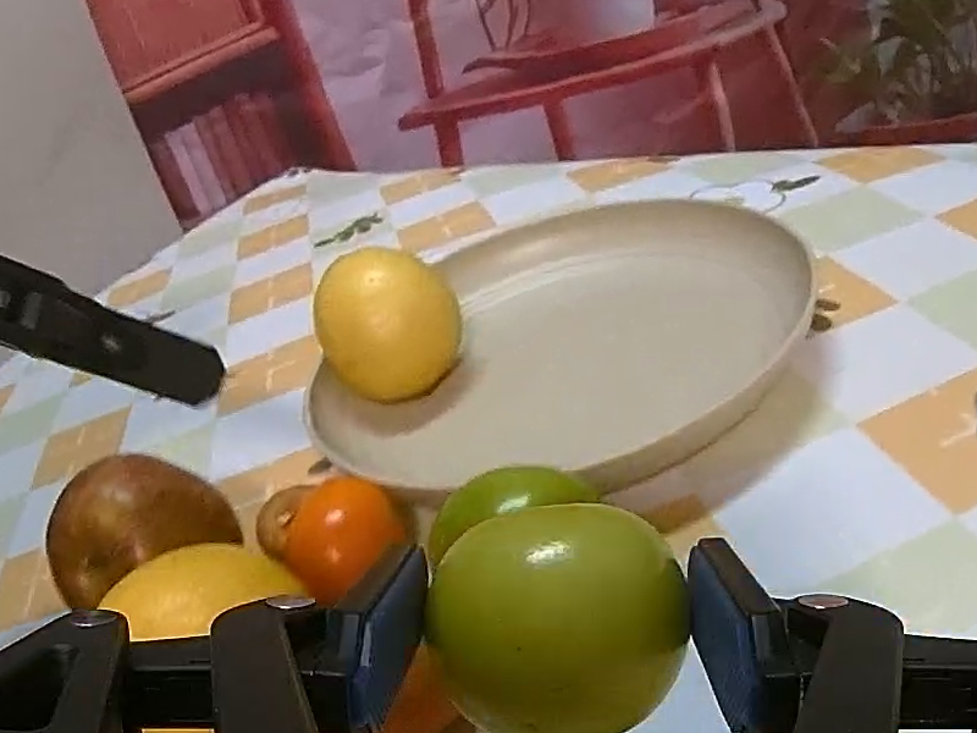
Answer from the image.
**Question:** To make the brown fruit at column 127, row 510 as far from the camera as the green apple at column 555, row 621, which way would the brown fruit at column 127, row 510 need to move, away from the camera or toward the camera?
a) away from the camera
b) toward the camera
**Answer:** b) toward the camera

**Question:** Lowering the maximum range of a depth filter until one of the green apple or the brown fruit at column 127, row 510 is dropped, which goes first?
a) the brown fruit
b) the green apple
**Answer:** a) the brown fruit

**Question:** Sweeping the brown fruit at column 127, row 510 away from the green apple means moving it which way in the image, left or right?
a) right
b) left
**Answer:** b) left

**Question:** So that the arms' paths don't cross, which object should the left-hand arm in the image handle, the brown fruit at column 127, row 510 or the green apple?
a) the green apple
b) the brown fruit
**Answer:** b) the brown fruit

